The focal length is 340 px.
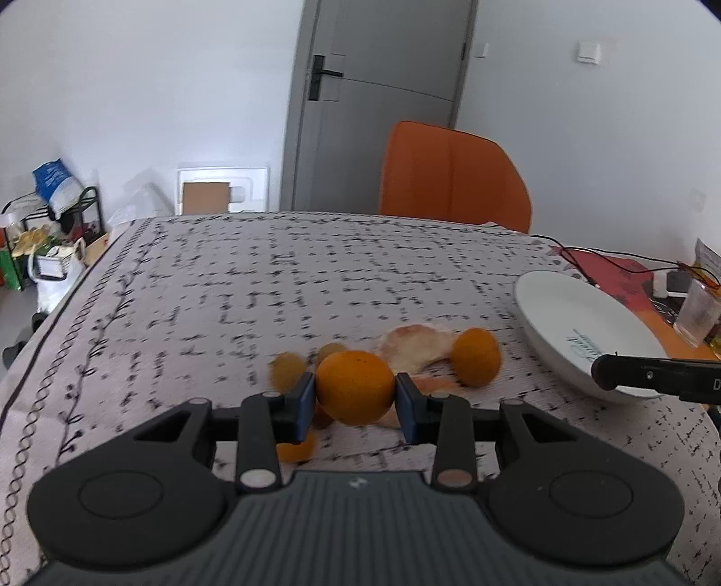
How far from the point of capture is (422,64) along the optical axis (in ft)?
4.439

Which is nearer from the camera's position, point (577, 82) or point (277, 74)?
point (577, 82)

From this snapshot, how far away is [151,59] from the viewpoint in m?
1.016

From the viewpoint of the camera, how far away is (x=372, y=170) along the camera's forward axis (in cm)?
161.9

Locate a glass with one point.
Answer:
[696, 315]

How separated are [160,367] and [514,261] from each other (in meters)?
0.448

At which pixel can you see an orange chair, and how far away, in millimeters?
(453, 173), 790 millimeters

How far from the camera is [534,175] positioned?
1.100 meters

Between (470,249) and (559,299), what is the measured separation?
0.494 feet

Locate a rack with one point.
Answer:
(45, 225)

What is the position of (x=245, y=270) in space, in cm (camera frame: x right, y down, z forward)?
(-11.2, -3.0, 32.0)

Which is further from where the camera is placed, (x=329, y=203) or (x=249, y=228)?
(x=329, y=203)

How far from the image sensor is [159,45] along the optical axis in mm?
989

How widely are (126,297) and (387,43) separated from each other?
1.628 metres

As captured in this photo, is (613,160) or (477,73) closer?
(613,160)

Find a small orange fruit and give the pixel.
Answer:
(295, 451)

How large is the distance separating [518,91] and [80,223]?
2.070 meters

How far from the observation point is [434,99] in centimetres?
147.6

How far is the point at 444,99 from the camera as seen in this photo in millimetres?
1485

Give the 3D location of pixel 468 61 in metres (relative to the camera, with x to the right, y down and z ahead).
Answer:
(0.580, -1.256, 1.361)

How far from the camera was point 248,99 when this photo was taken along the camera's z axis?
4.217 feet
